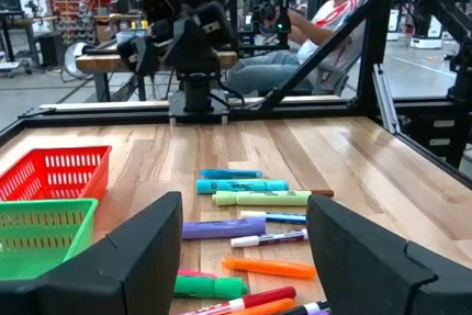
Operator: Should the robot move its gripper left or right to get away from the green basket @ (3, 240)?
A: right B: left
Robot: A
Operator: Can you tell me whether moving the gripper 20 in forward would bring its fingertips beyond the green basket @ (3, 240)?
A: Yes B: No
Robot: A
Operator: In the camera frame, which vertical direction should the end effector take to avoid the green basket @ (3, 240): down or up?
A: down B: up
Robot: B
